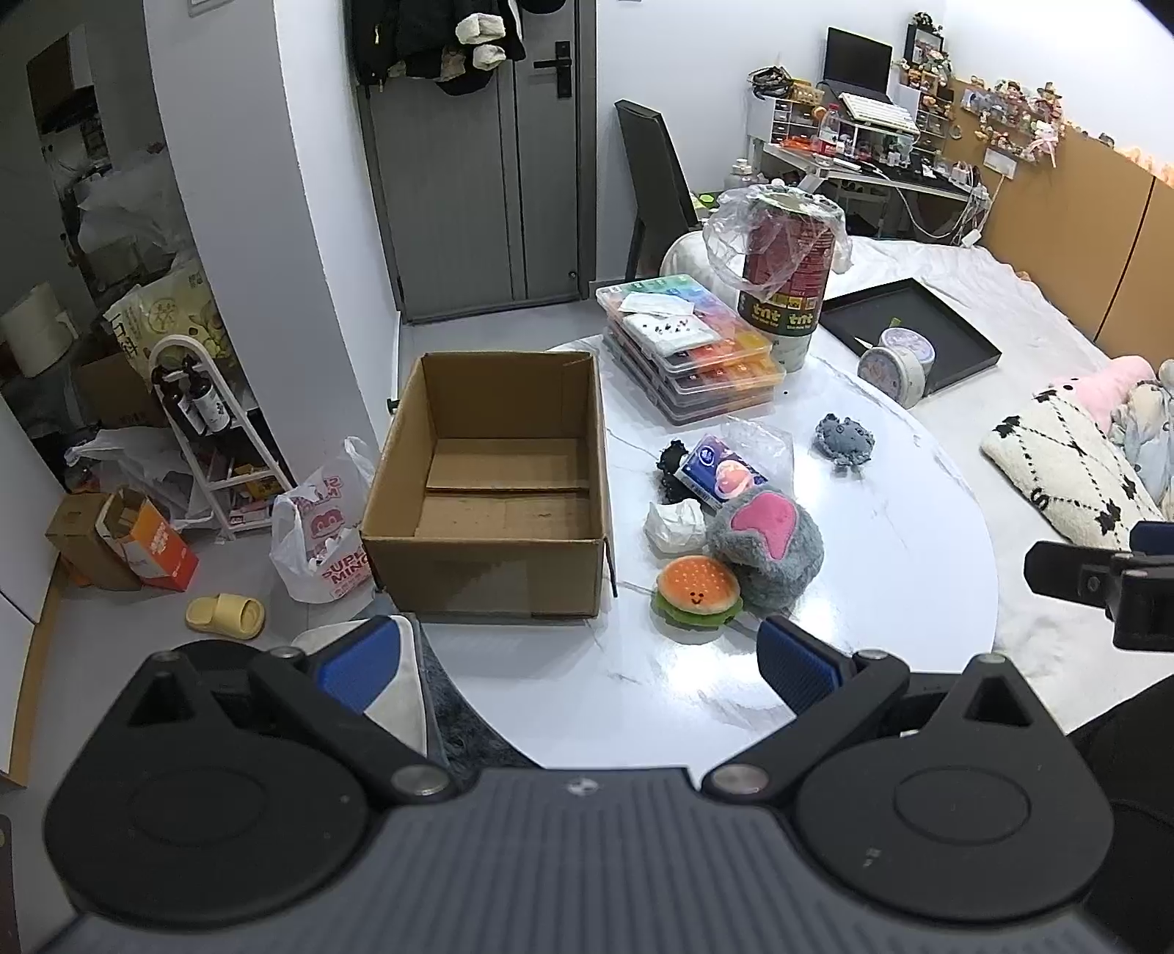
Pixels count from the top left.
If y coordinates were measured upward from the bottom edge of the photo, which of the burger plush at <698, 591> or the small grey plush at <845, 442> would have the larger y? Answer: the small grey plush
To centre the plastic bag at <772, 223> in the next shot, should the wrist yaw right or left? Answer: right
